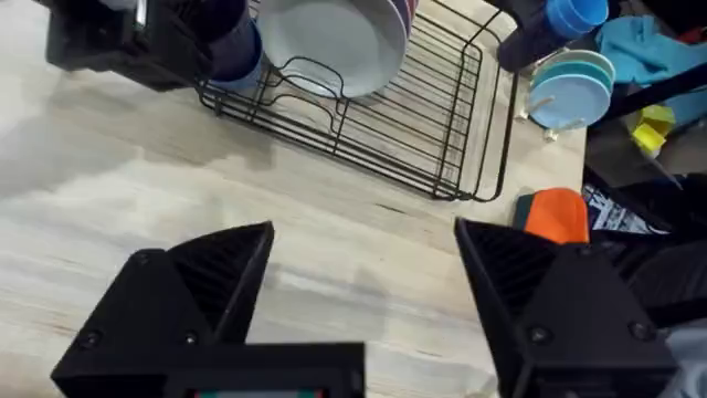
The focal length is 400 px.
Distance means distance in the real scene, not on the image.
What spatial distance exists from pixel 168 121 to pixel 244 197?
124 millimetres

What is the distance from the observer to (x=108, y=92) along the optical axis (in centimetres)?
45.5

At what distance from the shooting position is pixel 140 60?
24.6 cm

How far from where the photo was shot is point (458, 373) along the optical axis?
548 millimetres

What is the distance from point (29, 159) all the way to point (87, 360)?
1.361 feet

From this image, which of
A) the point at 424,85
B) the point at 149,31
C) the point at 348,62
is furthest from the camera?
the point at 424,85

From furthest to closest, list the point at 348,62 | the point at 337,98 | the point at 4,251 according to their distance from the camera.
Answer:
the point at 337,98 > the point at 348,62 > the point at 4,251

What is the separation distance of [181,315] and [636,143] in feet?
6.753

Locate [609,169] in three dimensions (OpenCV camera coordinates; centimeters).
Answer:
(120.9, -11.4, 194.6)

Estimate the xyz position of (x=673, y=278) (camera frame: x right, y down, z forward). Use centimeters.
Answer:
(77.4, 20.9, 99.1)

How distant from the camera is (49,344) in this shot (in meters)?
0.392

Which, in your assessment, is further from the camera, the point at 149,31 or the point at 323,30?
the point at 323,30

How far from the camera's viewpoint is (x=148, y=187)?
0.451m

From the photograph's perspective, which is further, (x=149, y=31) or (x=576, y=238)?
(x=576, y=238)

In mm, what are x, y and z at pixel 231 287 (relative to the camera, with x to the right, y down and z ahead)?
(-43, 32, 138)

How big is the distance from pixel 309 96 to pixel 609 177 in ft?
6.376

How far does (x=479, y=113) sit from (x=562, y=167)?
184mm

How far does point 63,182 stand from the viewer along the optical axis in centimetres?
42.2

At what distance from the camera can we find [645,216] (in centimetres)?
211.1

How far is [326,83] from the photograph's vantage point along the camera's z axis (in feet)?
1.756

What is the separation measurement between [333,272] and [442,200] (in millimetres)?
195

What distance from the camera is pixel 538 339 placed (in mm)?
113

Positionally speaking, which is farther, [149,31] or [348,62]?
[348,62]
